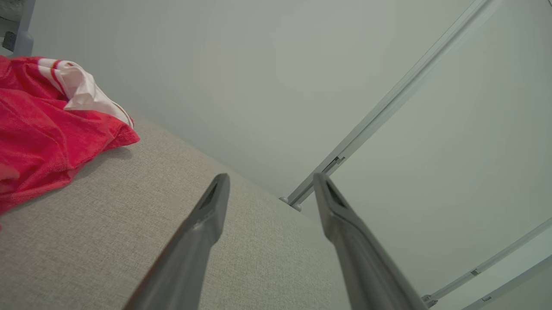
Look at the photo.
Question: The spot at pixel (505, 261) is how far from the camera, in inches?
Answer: 36.9

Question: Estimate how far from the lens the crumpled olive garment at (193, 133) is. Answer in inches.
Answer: crumpled olive garment not visible

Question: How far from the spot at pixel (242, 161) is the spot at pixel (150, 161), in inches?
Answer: 17.2

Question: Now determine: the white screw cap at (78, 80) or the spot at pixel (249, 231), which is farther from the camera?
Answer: not in this picture

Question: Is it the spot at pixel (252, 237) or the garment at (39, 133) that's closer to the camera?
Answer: garment at (39, 133)

